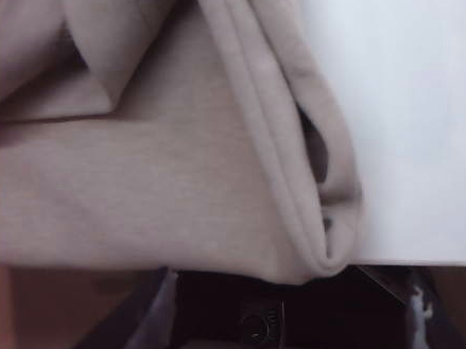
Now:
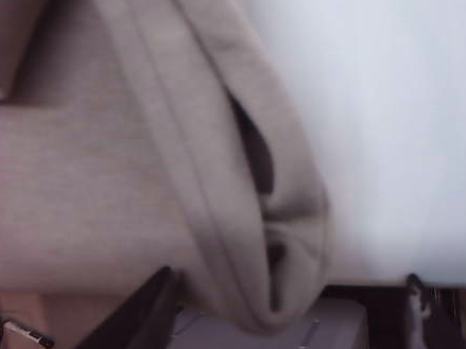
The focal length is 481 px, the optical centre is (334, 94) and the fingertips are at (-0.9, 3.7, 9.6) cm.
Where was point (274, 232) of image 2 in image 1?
[325, 210]
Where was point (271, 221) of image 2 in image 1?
[323, 201]
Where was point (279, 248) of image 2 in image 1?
[328, 221]
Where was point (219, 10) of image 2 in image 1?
[300, 50]
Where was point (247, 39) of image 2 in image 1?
[317, 70]
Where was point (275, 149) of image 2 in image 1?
[330, 147]
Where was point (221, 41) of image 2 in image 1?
[299, 71]
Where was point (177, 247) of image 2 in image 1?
[239, 228]
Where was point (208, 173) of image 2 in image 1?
[291, 158]
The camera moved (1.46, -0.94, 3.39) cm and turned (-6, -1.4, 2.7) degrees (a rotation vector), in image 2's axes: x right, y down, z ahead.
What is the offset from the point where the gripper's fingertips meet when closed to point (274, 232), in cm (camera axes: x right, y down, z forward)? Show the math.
Match in image 1: (325, 210)
Lens distortion: small
Corrected for the turn = (325, 210) rotated by (6, 1.4, -2.7) degrees = (341, 158)
Disparity in y = 158 - 232 = -74 px
Pixels from centre = 158 - 94 = 64 px
Depth = (focal length × move down - pixels from centre × move ahead) / disparity = (481 × (-0.94) - 64 × 3.39) / (-74) = (-452.14 - 216.96) / (-74) = -669.1 / (-74) = 9.0 cm
Right of the camera = (x - centre x) × depth / focal length = (274 - 334) × 9.0 / 481 = -1.1 cm
Down from the camera = (y - centre y) × depth / focal length = (232 - 94) × 9.0 / 481 = 2.6 cm
From the fingertips = (right, down, depth) - fingertips = (-1.1, 2.6, 9.0) - (-0.9, 3.7, 9.6) = (-0.2, -1.1, -0.6) cm
Is that point where the fingertips would close? maybe
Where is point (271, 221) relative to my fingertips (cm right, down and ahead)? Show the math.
Match in image 1: (323, 201)
Lens distortion: small
Corrected for the turn = (323, 201) rotated by (6, 1.4, -2.7) degrees = (339, 149)
Disparity in y = 149 - 221 = -72 px
Pixels from centre = 149 - 94 = 55 px
Depth = (focal length × move down - pixels from centre × move ahead) / disparity = (481 × (-0.94) - 55 × 3.39) / (-72) = (-452.14 - 186.45) / (-72) = -638.59 / (-72) = 8.9 cm
Right of the camera = (x - centre x) × depth / focal length = (271 - 334) × 8.9 / 481 = -1.2 cm
Down from the camera = (y - centre y) × depth / focal length = (221 - 94) × 8.9 / 481 = 2.3 cm
From the fingertips = (right, down, depth) - fingertips = (-1.2, 2.3, 8.9) - (-0.9, 3.7, 9.6) = (-0.3, -1.4, -0.7) cm
Is that point where the fingertips would close? maybe
